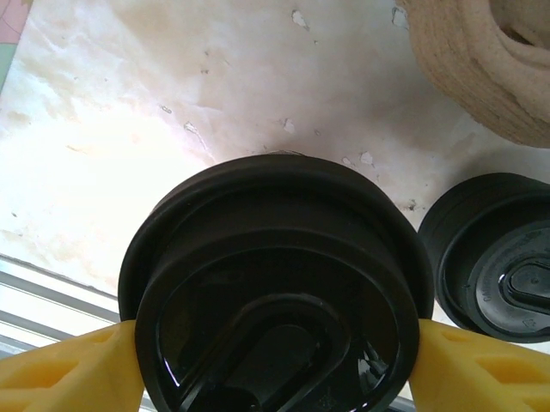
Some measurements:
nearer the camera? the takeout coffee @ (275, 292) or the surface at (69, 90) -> the takeout coffee @ (275, 292)
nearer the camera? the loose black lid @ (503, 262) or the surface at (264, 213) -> the surface at (264, 213)
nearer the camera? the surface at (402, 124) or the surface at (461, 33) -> the surface at (461, 33)
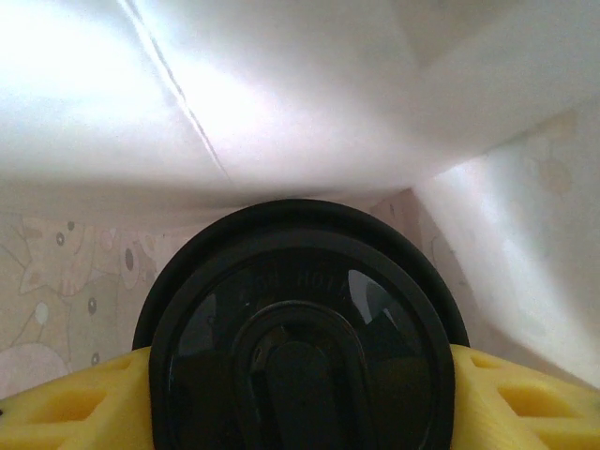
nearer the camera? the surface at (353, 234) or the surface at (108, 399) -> the surface at (108, 399)
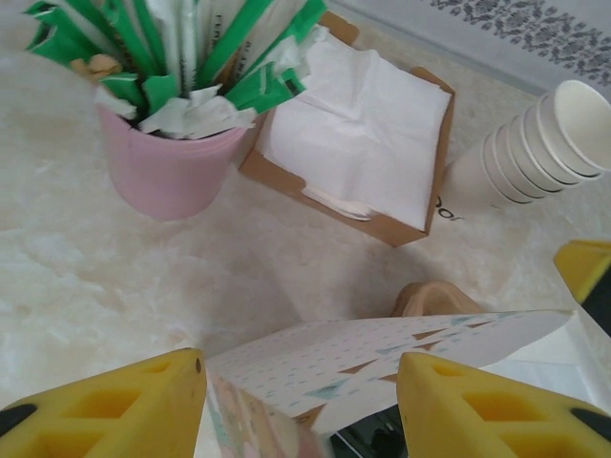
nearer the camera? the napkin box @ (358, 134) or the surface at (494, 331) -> the surface at (494, 331)
